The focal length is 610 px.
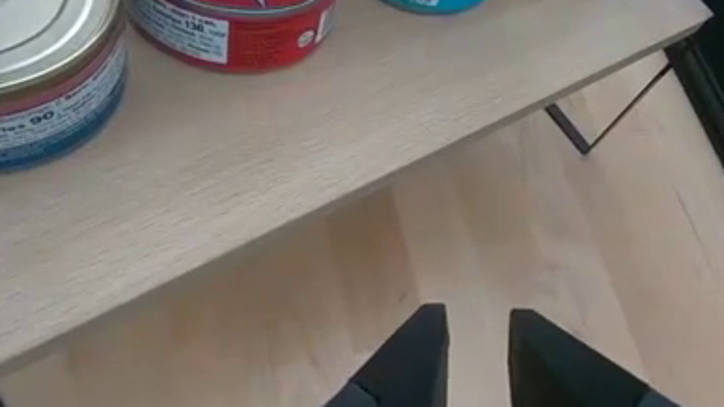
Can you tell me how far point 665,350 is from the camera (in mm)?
386

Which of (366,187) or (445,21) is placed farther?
(445,21)

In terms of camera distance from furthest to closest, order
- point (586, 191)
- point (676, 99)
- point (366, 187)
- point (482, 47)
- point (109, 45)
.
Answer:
1. point (676, 99)
2. point (586, 191)
3. point (482, 47)
4. point (366, 187)
5. point (109, 45)

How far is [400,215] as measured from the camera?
0.39m

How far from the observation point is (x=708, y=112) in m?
0.49

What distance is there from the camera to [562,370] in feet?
0.24

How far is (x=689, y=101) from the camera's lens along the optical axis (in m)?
0.51

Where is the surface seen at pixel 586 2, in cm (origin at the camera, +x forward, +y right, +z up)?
(30.5, 11.7, 10.4)

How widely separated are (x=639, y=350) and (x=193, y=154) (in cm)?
31.6

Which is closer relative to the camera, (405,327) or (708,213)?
(405,327)

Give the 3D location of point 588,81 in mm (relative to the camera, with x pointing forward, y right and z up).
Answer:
(286, 111, 60)

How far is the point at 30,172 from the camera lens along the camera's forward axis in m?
0.20

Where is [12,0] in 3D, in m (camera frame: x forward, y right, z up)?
(0.178, -0.095, 0.056)

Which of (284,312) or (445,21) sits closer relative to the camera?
(445,21)

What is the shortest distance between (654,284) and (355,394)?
0.40 m

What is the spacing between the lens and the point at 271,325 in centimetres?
33.8

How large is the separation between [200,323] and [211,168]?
5.71 inches

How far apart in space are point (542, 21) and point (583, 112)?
0.659 feet

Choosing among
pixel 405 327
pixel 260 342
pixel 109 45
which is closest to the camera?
pixel 405 327

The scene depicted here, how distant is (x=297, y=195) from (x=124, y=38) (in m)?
0.09

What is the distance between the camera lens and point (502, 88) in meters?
0.26

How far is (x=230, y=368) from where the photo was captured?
1.060 ft

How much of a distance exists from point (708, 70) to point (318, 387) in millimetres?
428
